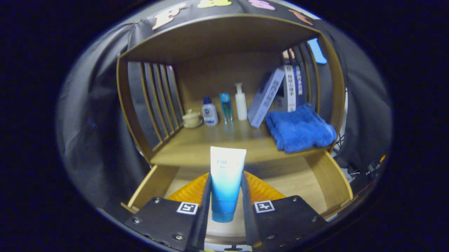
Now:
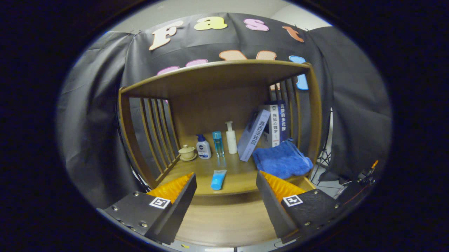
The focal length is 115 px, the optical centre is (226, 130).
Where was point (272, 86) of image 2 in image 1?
[285, 52]
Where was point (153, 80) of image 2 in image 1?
[153, 38]
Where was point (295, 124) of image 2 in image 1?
[313, 91]
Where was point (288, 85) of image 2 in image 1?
[302, 51]
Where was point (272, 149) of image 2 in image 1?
[288, 113]
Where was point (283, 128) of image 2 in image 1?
[300, 92]
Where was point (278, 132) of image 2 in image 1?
[294, 96]
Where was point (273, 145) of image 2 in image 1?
[289, 110]
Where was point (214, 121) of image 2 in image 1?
[223, 86]
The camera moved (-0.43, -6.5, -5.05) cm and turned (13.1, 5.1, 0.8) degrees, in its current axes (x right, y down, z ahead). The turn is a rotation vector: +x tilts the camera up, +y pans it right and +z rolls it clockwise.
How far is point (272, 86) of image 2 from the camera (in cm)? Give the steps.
Same point in image 1: (285, 52)
Lens distortion: too large to triangulate
Estimated depth: about 51.7 cm
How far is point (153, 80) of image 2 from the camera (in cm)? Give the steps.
Same point in image 1: (153, 38)
Lens distortion: too large to triangulate
Estimated depth: about 20.1 cm
